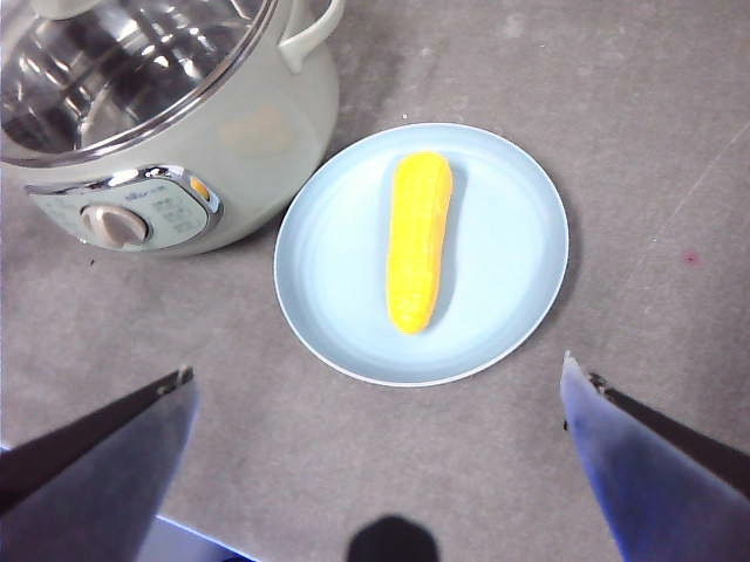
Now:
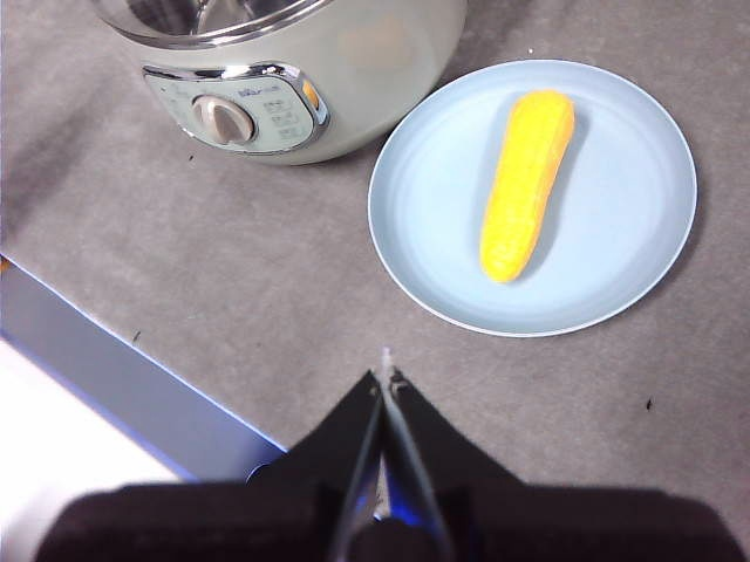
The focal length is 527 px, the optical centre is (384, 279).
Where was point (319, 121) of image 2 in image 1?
[212, 210]
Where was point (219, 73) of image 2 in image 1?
[106, 181]
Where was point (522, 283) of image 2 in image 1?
[432, 331]
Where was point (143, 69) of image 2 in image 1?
[26, 189]
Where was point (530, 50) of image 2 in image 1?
[404, 116]
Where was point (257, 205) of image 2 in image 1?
[166, 298]
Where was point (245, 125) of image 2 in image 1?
[138, 226]
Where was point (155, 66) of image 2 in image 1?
[38, 184]
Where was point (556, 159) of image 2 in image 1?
[441, 212]
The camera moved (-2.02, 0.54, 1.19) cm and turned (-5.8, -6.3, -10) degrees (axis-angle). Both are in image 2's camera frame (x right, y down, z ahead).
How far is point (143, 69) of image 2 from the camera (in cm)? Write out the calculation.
Same point in image 1: (26, 189)
Lens distortion: small
Corrected for the turn = (26, 189) rotated by (5.8, 6.3, 10) degrees = (121, 86)
Parallax in x = 121 - 143 = -22 px
Pixels from centre = 121 - 384 = -263 px
Depth = (focal length * move right - pixels from centre * move ahead) / parallax = (527 * (-2.02) - (-263) * 1.19) / (-22) = (-1064.54 - (-312.97)) / (-22) = -751.57 / (-22) = 34.2 cm
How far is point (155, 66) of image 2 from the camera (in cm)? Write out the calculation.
Same point in image 1: (38, 184)
Lens distortion: small
Corrected for the turn = (38, 184) rotated by (5.8, 6.3, 10) degrees = (132, 83)
Parallax in x = 132 - 155 = -23 px
Pixels from centre = 132 - 384 = -252 px
Depth = (focal length * move right - pixels from centre * move ahead) / parallax = (527 * (-2.02) - (-252) * 1.19) / (-23) = (-1064.54 - (-299.88)) / (-23) = -764.66 / (-23) = 33.2 cm
